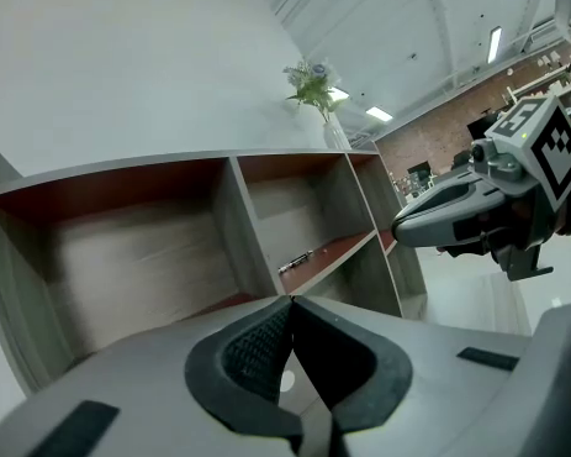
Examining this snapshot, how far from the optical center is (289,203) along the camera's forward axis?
1.561 feet

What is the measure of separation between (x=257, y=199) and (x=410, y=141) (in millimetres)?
5499

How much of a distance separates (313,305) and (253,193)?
1.142 ft

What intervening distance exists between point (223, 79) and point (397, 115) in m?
5.50

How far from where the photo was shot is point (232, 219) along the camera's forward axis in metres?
0.28

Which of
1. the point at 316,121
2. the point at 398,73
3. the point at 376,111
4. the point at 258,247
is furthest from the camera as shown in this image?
the point at 376,111

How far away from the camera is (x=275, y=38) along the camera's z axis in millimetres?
652

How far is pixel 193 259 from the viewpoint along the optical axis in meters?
0.31

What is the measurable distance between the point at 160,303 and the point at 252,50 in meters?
0.85

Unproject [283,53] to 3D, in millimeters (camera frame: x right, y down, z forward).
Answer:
(-15, -804, 647)

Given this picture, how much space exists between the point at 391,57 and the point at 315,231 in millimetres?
3354

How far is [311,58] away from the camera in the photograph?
5.883ft

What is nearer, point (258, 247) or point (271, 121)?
point (258, 247)

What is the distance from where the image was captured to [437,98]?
316.7cm

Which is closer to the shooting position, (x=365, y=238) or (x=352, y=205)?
(x=365, y=238)

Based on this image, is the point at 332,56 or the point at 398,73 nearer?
the point at 332,56

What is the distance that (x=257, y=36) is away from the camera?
56.5cm

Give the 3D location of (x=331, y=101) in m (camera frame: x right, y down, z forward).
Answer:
(0.140, -0.385, 0.484)

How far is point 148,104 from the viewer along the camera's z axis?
0.29 m

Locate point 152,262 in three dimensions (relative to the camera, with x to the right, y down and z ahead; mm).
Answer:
(-219, 60, 272)

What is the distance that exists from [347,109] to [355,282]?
3832 mm

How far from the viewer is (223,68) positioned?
16.79 inches

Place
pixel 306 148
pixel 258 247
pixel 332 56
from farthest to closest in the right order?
pixel 332 56, pixel 306 148, pixel 258 247
